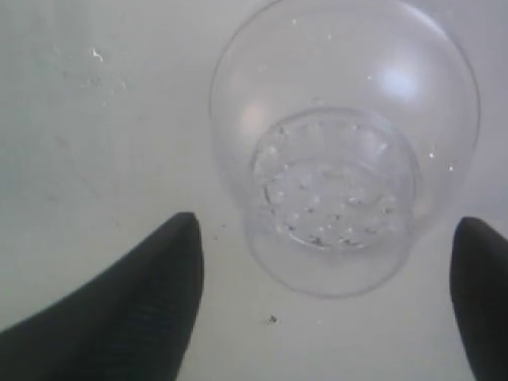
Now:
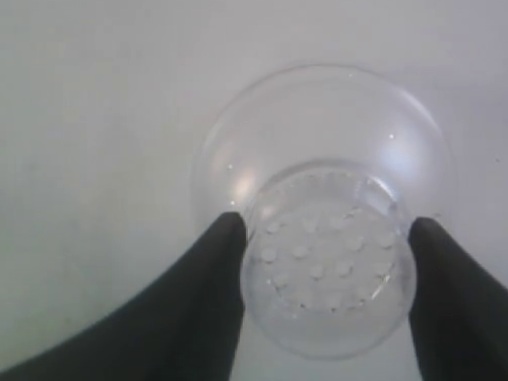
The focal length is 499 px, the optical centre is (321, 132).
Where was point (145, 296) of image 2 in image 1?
on the gripper
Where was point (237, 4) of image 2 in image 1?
out of view
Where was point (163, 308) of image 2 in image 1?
on the gripper
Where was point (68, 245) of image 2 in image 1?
[24, 27]
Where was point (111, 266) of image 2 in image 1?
[77, 48]
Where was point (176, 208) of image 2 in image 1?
out of view
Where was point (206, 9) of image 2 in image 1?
out of view
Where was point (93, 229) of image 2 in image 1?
[44, 2]
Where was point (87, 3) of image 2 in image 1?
out of view
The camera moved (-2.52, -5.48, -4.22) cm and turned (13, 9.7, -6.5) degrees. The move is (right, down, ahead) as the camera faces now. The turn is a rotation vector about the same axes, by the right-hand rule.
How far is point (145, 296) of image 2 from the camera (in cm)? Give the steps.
Match in image 1: it moves with the camera, so can't triangulate
Depth by eye: about 8.6 cm
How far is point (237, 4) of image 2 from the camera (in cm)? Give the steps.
Match in image 1: out of view, so can't triangulate
Depth by eye: about 17.6 cm
